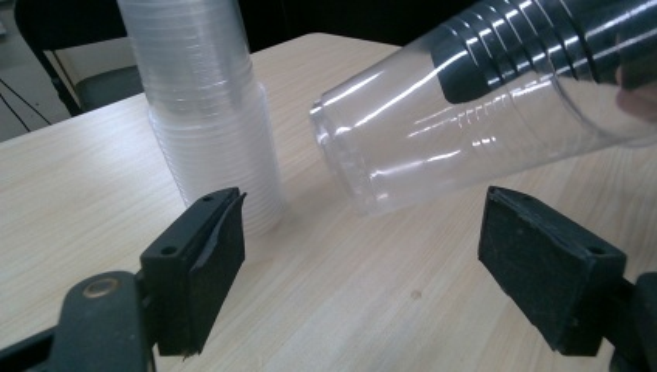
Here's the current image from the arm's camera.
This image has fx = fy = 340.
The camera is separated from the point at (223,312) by 195 millimetres.
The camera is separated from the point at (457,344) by 174 millimetres.
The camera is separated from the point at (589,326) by 69 millimetres.
